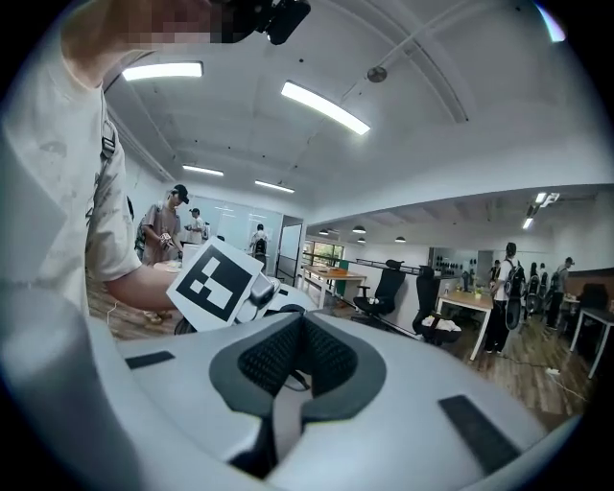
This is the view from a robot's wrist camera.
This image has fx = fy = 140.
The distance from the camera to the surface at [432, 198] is 1.80 m.
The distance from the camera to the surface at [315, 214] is 5.55 m.
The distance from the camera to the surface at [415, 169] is 2.07 m.
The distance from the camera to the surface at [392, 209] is 2.53 m.
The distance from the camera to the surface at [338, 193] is 4.35 m.
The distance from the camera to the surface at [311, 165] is 3.95 m.
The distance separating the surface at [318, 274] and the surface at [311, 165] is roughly 3.15 m.
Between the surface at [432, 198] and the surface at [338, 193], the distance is 2.85 m.
